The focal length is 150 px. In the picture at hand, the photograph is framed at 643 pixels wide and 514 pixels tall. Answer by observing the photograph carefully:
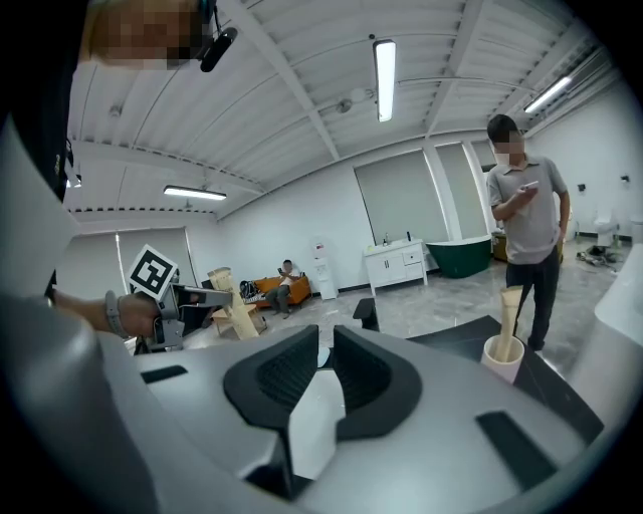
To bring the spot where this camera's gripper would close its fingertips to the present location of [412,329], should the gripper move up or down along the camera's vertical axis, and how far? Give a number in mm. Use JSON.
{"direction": "down", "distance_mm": 764}

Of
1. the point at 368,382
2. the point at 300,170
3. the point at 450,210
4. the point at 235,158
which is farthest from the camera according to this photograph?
the point at 300,170

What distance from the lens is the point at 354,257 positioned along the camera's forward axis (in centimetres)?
311.9

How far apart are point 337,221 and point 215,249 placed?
3580 millimetres

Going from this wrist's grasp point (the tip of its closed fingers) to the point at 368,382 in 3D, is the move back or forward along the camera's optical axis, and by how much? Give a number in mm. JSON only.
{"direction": "back", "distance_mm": 38}

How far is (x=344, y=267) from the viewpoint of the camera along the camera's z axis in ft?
10.500

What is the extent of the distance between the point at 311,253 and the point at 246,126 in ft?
8.503

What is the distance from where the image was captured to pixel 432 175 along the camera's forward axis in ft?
8.244

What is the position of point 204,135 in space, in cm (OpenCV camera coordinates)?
(-156.0, -153.2, 132.3)

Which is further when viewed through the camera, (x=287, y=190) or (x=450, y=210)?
(x=287, y=190)

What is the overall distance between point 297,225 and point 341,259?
123.8 cm

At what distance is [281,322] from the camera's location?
2.445m

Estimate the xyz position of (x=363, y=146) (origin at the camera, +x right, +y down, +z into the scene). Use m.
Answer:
(0.724, -2.126, 2.566)

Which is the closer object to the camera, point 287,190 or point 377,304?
point 377,304

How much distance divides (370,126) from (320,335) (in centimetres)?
340.6

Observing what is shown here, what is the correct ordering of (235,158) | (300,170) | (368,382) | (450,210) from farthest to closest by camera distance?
1. (300,170)
2. (450,210)
3. (235,158)
4. (368,382)

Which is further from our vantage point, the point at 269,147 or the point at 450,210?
the point at 450,210

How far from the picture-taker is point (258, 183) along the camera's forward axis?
320.8 cm

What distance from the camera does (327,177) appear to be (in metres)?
3.067

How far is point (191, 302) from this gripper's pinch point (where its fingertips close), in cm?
25.2

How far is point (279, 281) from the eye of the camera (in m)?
3.350

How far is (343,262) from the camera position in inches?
125.69

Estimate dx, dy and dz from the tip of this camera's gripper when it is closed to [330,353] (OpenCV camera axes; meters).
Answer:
(0.020, 0.277, 0.343)

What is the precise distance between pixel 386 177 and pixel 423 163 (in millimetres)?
873

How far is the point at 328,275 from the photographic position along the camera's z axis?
2.991 m

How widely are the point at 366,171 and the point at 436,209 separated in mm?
1642

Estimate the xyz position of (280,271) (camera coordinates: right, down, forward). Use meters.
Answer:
(-0.933, 0.356, 3.038)
